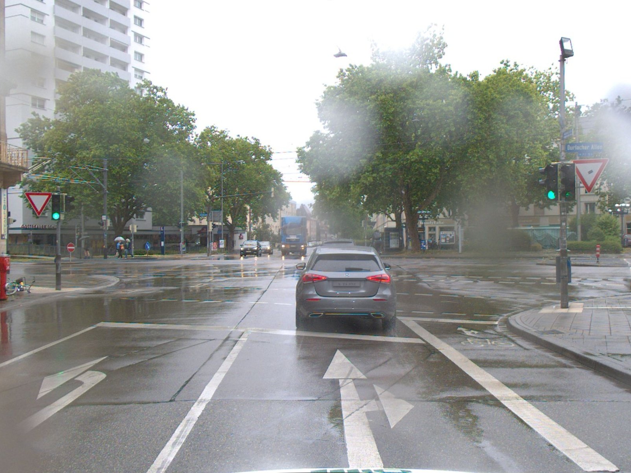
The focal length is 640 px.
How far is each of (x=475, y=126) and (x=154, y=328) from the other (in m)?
46.7

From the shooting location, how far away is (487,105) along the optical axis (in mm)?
56387

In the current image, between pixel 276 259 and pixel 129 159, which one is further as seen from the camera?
pixel 129 159

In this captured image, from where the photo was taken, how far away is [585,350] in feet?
27.3

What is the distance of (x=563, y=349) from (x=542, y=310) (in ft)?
17.9

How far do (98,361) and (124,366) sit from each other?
0.67m

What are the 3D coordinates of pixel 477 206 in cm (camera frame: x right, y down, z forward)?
(1676, -296, 6547)

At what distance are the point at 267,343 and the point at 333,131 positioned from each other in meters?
50.9

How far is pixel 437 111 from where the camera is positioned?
5254cm

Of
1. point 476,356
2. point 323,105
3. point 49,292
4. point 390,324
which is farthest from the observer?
point 323,105

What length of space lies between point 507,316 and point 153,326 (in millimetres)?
7174

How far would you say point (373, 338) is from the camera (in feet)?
33.9

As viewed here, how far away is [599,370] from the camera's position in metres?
7.54

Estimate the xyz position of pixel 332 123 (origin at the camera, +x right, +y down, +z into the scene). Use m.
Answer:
(1.62, -10.13, 59.73)

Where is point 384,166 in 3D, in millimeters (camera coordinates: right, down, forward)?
(6002, -5806, 54990)

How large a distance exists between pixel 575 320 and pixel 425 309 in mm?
3000

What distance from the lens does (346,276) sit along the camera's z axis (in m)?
10.5

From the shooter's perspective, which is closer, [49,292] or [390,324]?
[390,324]

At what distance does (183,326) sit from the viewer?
1177cm

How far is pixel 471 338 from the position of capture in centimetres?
1005

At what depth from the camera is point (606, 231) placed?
56813 mm

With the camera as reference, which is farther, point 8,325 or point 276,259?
point 8,325

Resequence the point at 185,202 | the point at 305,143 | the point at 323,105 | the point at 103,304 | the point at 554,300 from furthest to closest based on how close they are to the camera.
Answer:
the point at 185,202 > the point at 323,105 > the point at 305,143 > the point at 103,304 > the point at 554,300
